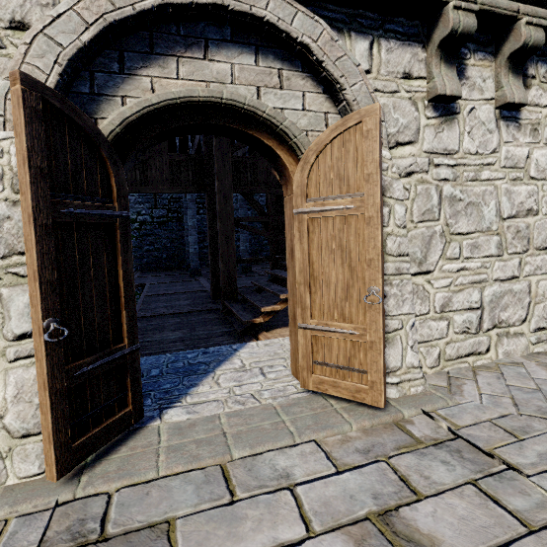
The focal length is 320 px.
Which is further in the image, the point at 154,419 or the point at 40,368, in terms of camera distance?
the point at 154,419

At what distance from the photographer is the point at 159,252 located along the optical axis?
19.3m

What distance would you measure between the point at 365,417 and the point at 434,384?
3.65 ft

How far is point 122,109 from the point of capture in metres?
2.48

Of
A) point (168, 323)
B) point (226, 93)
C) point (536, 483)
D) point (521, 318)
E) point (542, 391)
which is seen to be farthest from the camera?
point (168, 323)

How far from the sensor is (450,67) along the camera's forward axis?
340cm

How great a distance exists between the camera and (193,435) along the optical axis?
2721mm

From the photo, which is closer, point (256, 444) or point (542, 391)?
point (256, 444)

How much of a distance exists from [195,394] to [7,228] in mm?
2321

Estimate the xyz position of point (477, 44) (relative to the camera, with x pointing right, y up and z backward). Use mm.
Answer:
(2350, 2645, -3599)

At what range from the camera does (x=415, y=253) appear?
3.59m

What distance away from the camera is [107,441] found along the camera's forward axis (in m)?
2.49

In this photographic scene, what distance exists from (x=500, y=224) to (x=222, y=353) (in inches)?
158

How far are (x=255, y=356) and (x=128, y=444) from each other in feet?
6.81

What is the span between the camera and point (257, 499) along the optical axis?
2.11 metres

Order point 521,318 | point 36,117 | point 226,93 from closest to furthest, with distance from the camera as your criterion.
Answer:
point 36,117
point 226,93
point 521,318

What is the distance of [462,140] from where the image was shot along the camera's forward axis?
3657mm

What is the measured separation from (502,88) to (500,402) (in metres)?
3.46

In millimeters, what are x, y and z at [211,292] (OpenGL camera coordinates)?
(-1721, -515, -8750)

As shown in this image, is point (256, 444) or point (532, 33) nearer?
point (256, 444)

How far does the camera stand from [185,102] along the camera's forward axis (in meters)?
2.65

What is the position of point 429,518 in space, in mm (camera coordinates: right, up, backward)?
(915, -1443, -1970)

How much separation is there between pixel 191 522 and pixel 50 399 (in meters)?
1.18
